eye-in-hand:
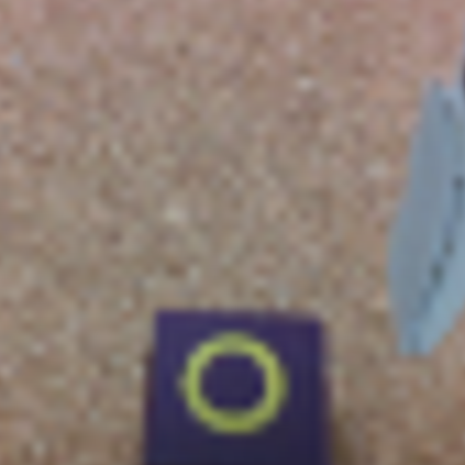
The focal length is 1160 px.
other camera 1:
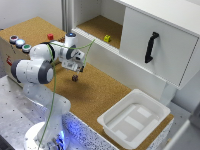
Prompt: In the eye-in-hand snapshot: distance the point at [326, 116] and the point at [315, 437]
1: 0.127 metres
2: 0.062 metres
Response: 1

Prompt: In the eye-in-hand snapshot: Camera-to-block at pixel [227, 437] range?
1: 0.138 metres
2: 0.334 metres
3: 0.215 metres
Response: 3

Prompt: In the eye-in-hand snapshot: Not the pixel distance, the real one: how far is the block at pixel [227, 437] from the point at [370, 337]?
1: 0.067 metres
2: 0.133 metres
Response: 1

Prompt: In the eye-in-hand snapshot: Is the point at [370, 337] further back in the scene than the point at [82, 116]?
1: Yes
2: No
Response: 2

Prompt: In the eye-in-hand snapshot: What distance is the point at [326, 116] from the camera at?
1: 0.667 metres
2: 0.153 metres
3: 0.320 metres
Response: 3

